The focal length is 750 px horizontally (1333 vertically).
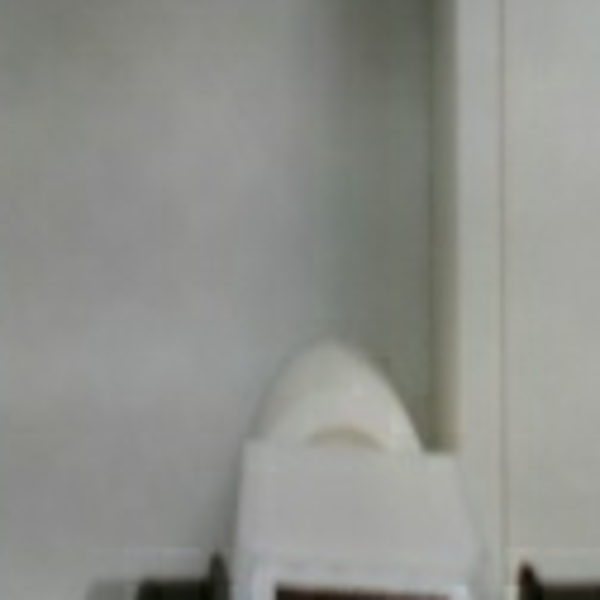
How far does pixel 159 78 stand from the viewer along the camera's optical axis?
141mm

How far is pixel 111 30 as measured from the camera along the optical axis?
0.140m

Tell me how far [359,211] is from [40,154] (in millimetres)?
60

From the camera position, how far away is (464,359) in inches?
4.64

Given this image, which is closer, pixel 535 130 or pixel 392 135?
pixel 535 130

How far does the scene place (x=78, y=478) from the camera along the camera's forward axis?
147 mm

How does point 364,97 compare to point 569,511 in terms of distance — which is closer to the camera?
point 569,511

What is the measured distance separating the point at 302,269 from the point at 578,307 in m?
0.051

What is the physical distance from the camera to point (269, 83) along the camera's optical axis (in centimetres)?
14.1

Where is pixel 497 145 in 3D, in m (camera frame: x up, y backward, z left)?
(0.013, -0.115, -0.031)

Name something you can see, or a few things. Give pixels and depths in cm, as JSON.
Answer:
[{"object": "rounded peg", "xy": [340, 411], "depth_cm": 12.8}]

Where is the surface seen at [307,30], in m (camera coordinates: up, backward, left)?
(0.028, -0.140, -0.001)

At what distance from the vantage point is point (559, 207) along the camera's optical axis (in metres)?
0.115

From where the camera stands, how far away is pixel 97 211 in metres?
0.143

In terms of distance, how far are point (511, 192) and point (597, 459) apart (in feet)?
0.090

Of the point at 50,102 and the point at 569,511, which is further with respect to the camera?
the point at 50,102

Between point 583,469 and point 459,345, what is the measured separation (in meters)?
0.022

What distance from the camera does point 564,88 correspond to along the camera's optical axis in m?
0.114
